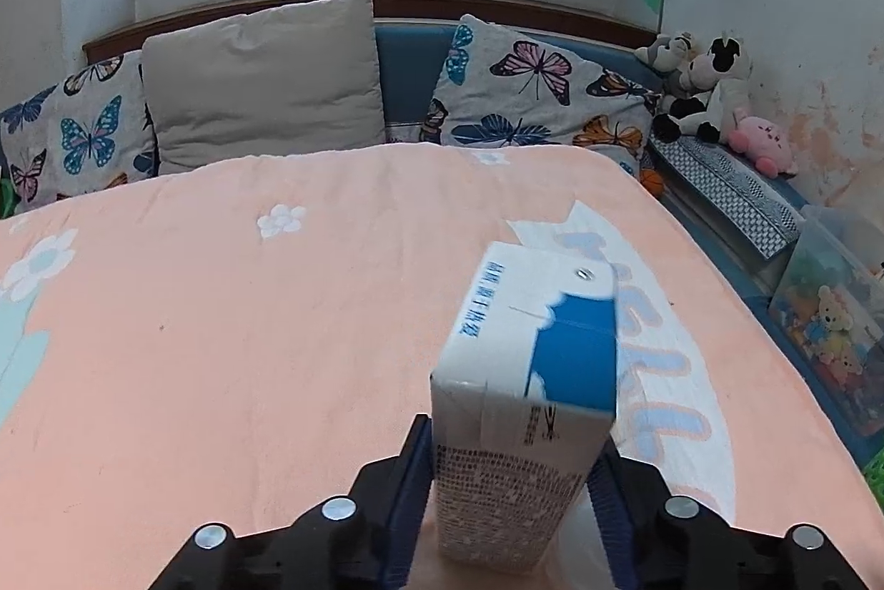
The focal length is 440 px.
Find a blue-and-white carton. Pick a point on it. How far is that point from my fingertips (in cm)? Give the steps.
Where the fingertips would meet: pixel (504, 431), depth ~ 13.1 cm
Blue-and-white carton: pixel (524, 379), depth ~ 9.3 cm
Forward = object depth - fingertip depth = 9.3 - 13.1 = -3.8 cm
Right of the fingertips ~ 0.4 cm
Down from the fingertips ~ -2.1 cm
Straight-line distance = sqrt(forward**2 + right**2 + down**2) = sqrt((-3.8)**2 + 0.4**2 + (-2.1)**2) = 4.4 cm
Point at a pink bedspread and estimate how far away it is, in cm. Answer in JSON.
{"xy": [155, 360], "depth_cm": 19.4}
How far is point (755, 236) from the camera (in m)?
0.88
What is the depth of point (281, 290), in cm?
25.1
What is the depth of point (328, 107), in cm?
84.9
